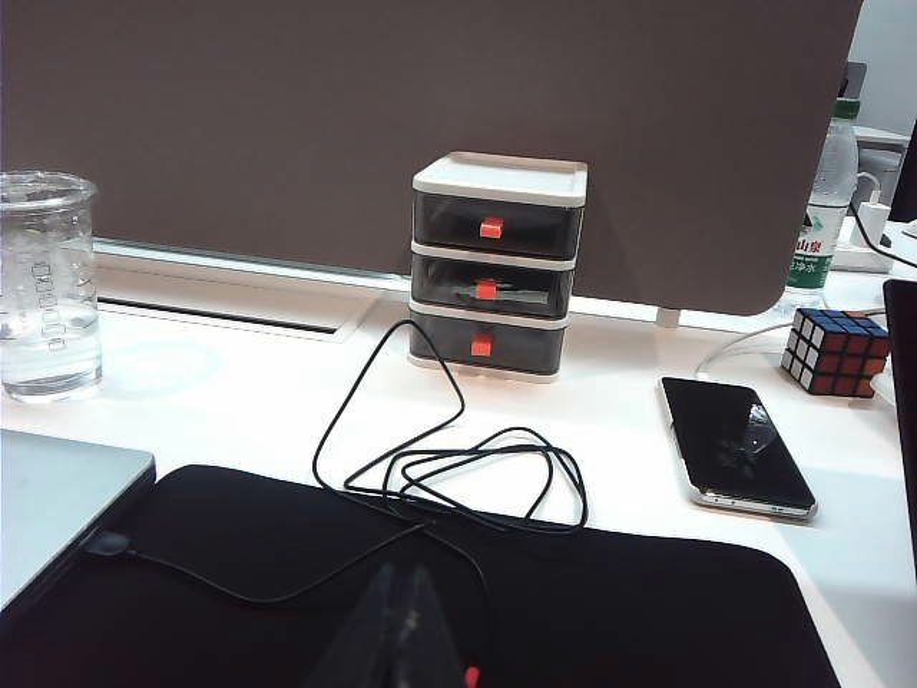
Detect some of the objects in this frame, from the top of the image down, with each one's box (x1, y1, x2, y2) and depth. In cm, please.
1. plastic water bottle: [779, 99, 860, 311], 72.7 cm
2. small drawer organizer: [410, 152, 587, 380], 49.9 cm
3. clear measuring cup: [0, 171, 102, 401], 44.8 cm
4. rubik's cube: [781, 308, 890, 397], 53.3 cm
5. black cable: [312, 320, 587, 535], 40.9 cm
6. black smartphone: [662, 377, 817, 519], 43.7 cm
7. silver laptop: [0, 430, 155, 628], 34.3 cm
8. black mat: [0, 466, 838, 688], 31.4 cm

